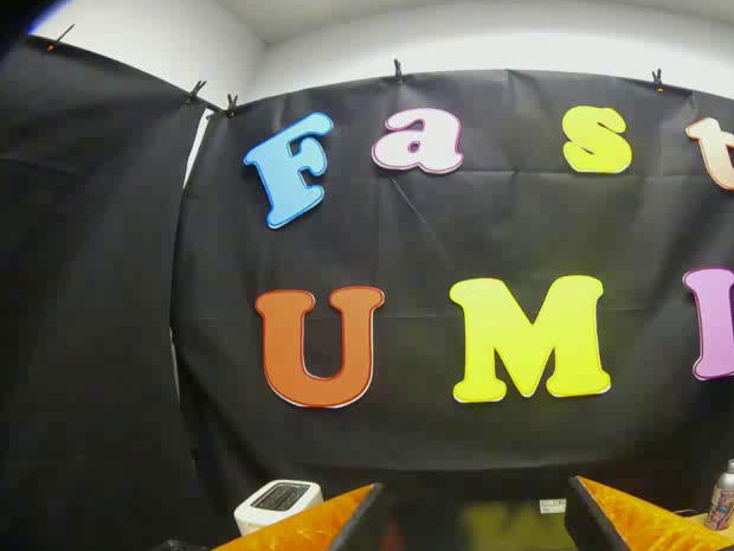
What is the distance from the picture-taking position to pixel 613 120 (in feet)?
2.53

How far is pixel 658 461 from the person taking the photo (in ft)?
1.67

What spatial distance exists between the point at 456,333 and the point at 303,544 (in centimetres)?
69.5

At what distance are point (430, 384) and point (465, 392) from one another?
0.07m

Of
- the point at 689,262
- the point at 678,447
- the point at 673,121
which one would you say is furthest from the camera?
the point at 673,121

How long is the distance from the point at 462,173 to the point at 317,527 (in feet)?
2.80

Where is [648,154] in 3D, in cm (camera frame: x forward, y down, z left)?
(73.0, -39.2, -67.6)

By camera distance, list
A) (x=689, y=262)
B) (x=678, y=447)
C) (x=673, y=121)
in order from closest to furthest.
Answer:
(x=678, y=447) < (x=689, y=262) < (x=673, y=121)

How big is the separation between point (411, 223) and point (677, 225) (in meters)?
0.63

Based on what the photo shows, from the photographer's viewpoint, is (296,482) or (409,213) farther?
(409,213)

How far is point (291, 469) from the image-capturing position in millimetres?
736

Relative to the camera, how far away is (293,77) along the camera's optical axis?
1079 millimetres

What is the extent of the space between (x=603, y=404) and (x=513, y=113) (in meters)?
0.83

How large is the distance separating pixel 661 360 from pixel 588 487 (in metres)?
0.71

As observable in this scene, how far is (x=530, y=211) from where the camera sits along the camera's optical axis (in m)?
0.78

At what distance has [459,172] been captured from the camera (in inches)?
32.94

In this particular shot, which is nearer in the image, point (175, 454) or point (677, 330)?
point (677, 330)

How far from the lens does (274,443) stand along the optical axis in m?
0.76

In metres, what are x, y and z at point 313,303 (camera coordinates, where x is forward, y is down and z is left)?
(0.847, 0.069, 0.123)

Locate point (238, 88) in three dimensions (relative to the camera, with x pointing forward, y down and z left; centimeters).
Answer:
(113.6, -74.5, 50.7)

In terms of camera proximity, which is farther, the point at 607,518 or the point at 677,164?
the point at 677,164

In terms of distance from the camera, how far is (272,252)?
90.8cm

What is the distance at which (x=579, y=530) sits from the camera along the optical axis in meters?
0.09
